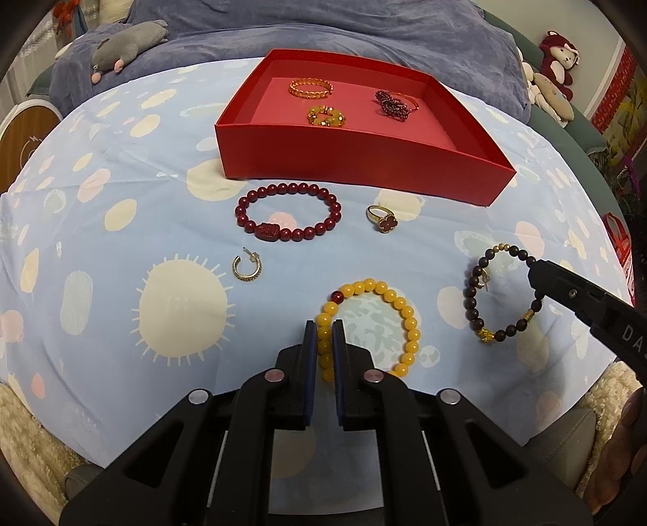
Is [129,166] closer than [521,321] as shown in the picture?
No

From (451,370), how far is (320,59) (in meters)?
0.38

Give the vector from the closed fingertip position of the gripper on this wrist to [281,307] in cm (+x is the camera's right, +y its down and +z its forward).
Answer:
(-2.3, -1.0, 0.3)

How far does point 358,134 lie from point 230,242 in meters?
0.11

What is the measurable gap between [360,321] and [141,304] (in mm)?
132

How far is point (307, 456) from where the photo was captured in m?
0.10

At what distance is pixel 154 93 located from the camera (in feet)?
0.85

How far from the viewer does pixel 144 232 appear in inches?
5.63

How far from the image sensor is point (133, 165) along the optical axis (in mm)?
173

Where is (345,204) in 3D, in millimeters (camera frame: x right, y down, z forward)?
(16, -42, 175)

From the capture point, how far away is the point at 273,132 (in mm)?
139

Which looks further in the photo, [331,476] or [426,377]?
[426,377]

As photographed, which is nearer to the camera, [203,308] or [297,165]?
[203,308]

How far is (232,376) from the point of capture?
11.2 cm

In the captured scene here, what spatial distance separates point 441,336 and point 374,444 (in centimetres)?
7.5

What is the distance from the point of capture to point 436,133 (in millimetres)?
253

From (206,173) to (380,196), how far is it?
139mm

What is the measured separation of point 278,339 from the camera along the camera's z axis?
125 millimetres

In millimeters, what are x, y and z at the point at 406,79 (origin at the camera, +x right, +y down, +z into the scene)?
(124, -273, 283)

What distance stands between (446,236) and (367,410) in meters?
0.15

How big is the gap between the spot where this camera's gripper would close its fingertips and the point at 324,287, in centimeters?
2.4

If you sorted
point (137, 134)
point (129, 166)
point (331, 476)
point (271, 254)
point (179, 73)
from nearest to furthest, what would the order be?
point (331, 476)
point (271, 254)
point (129, 166)
point (137, 134)
point (179, 73)

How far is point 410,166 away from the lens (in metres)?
0.16

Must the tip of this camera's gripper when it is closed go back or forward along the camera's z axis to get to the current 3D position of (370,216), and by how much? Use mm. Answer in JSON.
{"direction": "forward", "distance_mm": 38}

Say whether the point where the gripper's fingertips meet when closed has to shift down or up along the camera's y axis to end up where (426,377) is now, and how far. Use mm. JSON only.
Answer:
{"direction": "down", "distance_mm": 31}

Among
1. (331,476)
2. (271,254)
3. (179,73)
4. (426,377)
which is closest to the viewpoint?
(331,476)

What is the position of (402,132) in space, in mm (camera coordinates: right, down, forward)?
(88, -145, 240)
